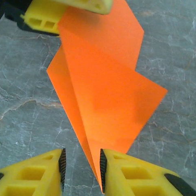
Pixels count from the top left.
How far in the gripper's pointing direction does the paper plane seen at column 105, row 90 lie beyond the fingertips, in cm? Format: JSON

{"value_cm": 3.9}

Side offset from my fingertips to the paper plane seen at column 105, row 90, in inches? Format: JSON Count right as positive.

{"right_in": 0.7}

